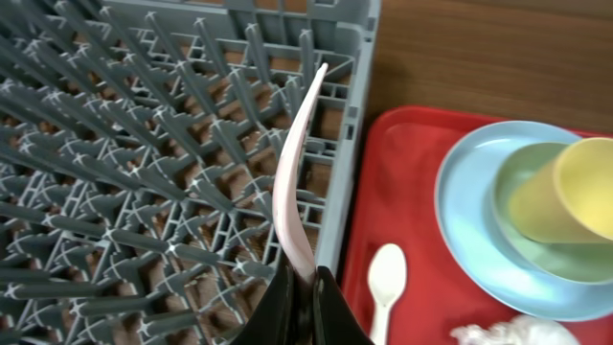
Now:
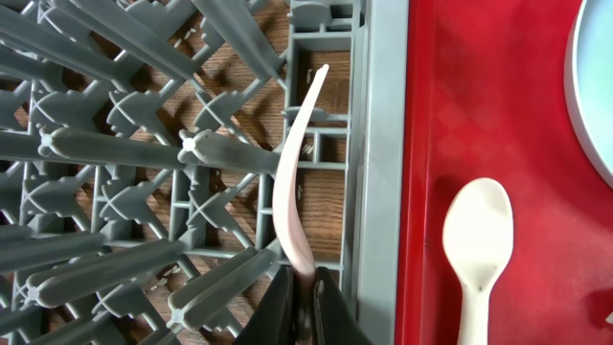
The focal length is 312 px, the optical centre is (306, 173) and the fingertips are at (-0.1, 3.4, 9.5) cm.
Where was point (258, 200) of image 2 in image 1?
[267, 239]
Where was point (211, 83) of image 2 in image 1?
[252, 169]
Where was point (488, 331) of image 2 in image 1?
[387, 331]
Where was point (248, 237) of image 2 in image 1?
[257, 258]
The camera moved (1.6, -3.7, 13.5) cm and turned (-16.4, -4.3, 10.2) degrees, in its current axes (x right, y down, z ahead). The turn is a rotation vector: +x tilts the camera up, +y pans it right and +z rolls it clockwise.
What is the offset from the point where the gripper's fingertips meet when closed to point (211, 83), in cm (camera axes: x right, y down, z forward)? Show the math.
Match in image 1: (252, 169)
Lens distortion: small
Without the rotation = (252, 169) rotated by (16.4, 4.3, -10.2) degrees = (266, 86)
Shift in x = 266 − 211 = 55 px
Pixels from centre = 266 − 306 = -40 px
Depth = (focal length × move right − pixels from centre × move ahead) ÷ shift = (312 × 1.6 − (-40) × 13.5) ÷ 55 = (499.2 − (-540)) ÷ 55 = 1039.2 ÷ 55 = 18.9 cm
Right of the camera = (x − centre x) × depth ÷ focal length = (211 − 306) × 18.9 ÷ 312 = -5.8 cm
Down from the camera = (y − centre y) × depth ÷ focal length = (83 − 173) × 18.9 ÷ 312 = -5.5 cm
Offset = (right, down, depth) − fingertips = (-5.8, -5.5, 18.9) − (-0.1, 3.4, 9.5) = (-5.7, -8.9, 9.4) cm
If I closed now, would that point be between the fingertips? no
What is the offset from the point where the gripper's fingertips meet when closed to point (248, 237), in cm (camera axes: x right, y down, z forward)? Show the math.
Match in image 1: (257, 258)
Lens distortion: small
Without the rotation = (257, 258) rotated by (16.4, 4.3, -10.2) degrees = (289, 172)
Shift in y = 172 − 237 = -65 px
Pixels from centre = 172 − 173 = -1 px
Depth = (focal length × move down − pixels from centre × move ahead) ÷ shift = (312 × (-3.7) − (-1) × 13.5) ÷ (-65) = (-1154.4 − (-13.5)) ÷ (-65) = -1140.9 ÷ (-65) = 17.6 cm
Right of the camera = (x − centre x) × depth ÷ focal length = (248 − 306) × 17.6 ÷ 312 = -3.3 cm
Down from the camera = (y − centre y) × depth ÷ focal length = (237 − 173) × 17.6 ÷ 312 = 3.6 cm
Offset = (right, down, depth) − fingertips = (-3.3, 3.6, 17.6) − (-0.1, 3.4, 9.5) = (-3.2, 0.2, 8.1) cm
If I closed now, would that point be between the fingertips? no
